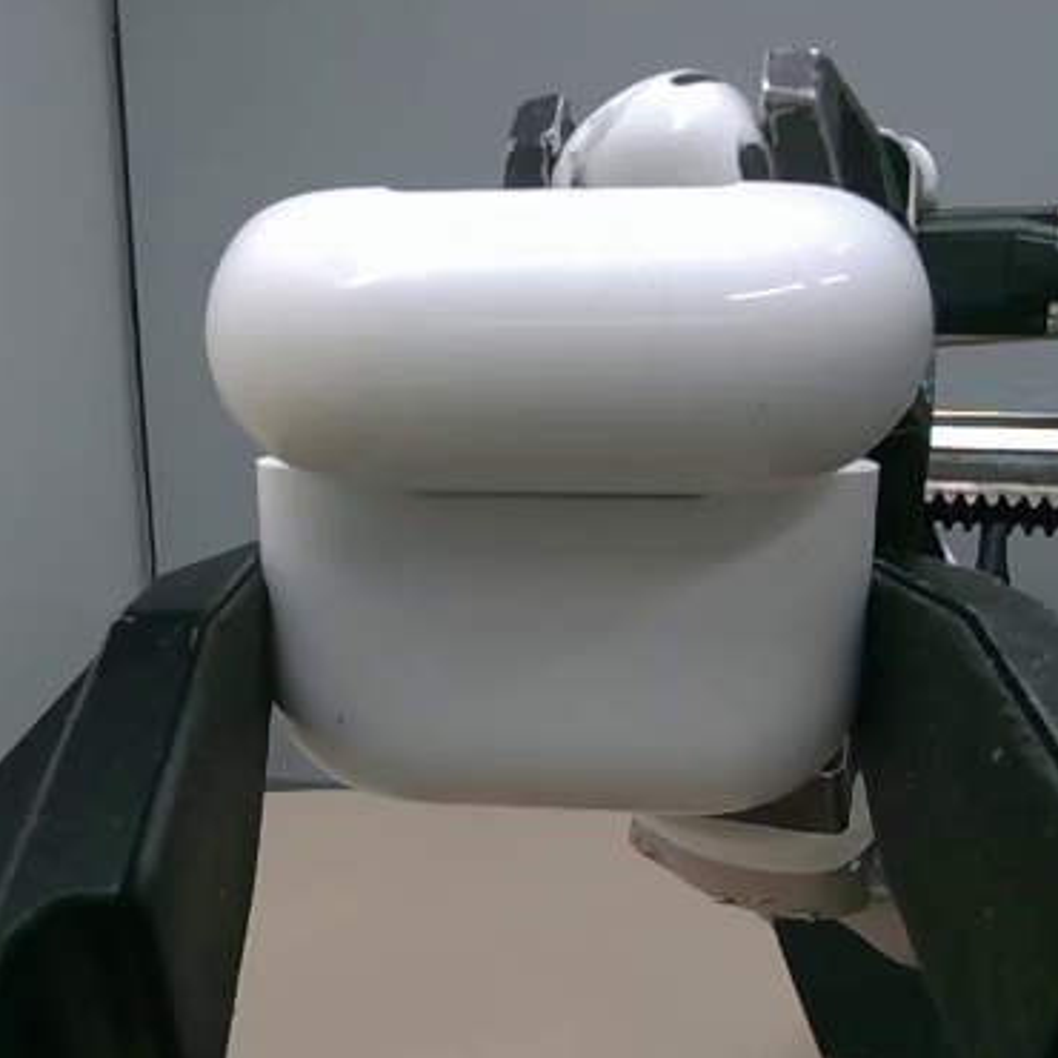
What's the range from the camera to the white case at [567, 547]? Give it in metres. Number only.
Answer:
0.086
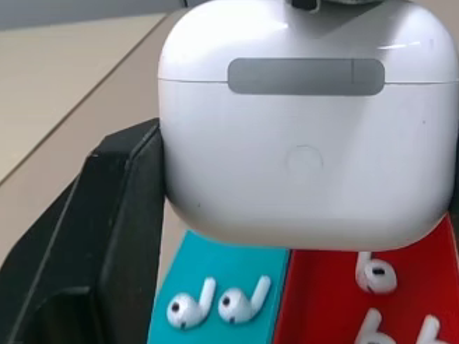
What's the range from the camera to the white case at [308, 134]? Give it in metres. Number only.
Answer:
0.090
